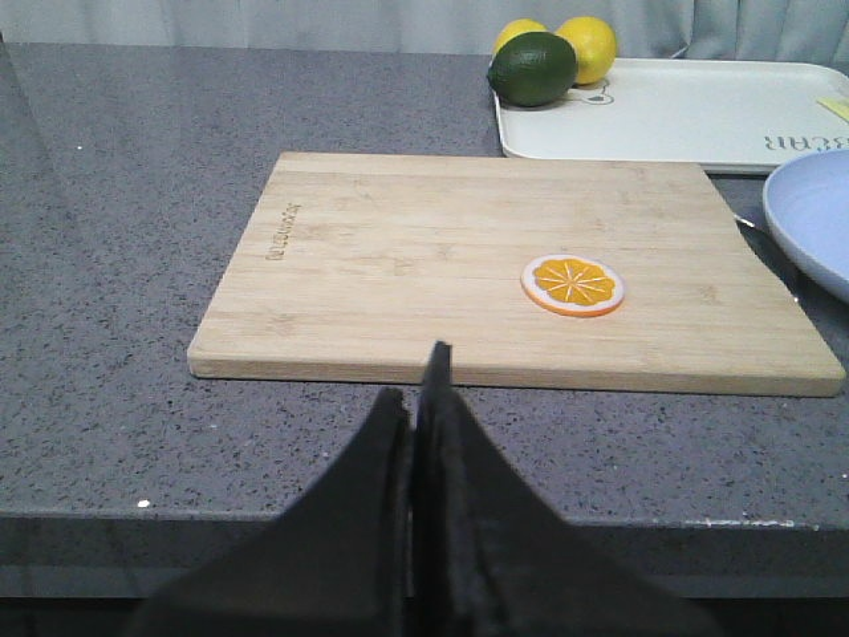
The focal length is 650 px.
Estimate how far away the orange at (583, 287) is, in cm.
36.2
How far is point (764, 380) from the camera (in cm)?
32.6
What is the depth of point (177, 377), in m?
0.34
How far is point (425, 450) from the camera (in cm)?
11.1
